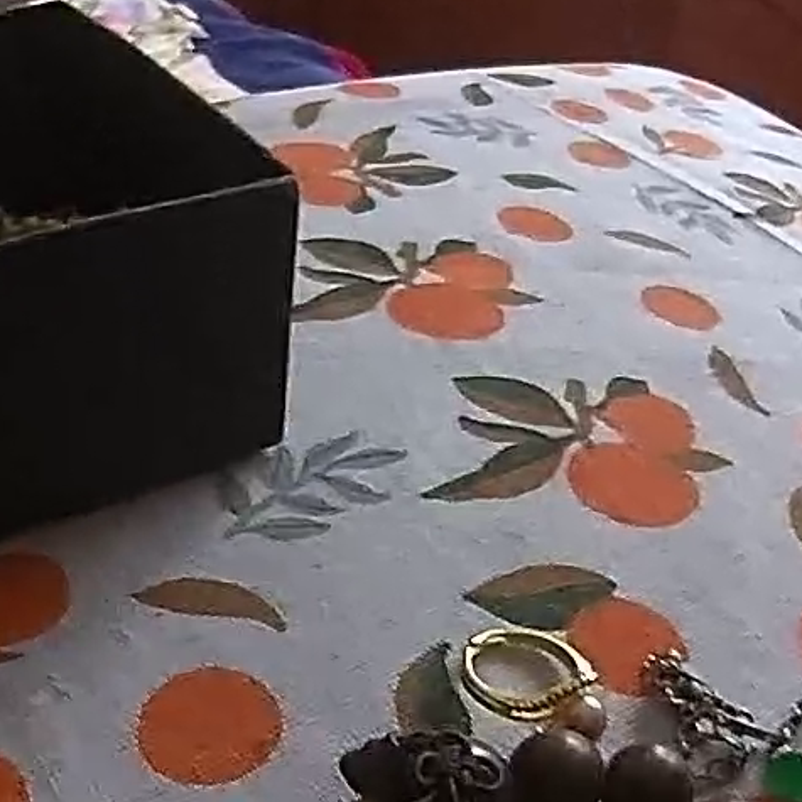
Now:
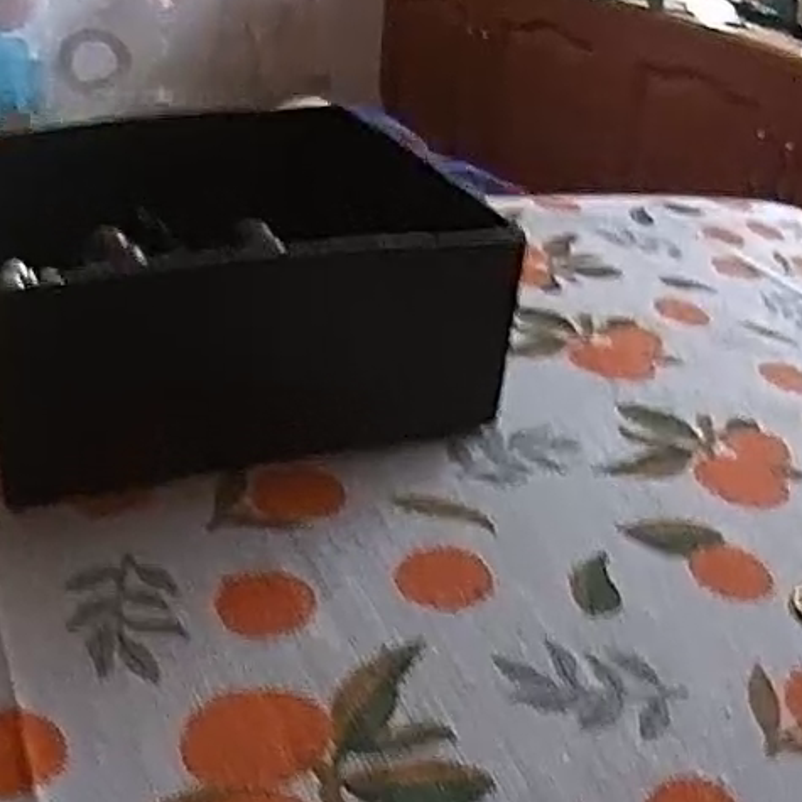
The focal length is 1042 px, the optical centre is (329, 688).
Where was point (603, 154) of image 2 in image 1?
[433, 8]
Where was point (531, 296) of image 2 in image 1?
[334, 223]
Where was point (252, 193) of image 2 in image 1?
out of view
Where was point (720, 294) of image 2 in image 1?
[582, 192]
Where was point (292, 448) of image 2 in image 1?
out of view
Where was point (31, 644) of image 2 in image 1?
out of view
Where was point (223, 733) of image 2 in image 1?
out of view
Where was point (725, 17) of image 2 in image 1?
out of view
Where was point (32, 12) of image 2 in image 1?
out of view
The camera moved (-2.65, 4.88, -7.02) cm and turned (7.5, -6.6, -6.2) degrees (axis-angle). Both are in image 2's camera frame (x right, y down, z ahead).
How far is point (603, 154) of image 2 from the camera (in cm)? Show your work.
Match in image 1: (433, 8)
Lens distortion: too large to triangulate
Depth by eye ≈ 162.7 cm
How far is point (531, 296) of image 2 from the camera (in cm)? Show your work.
Match in image 1: (334, 223)
Lens distortion: too large to triangulate
Depth by eye ≈ 33.3 cm
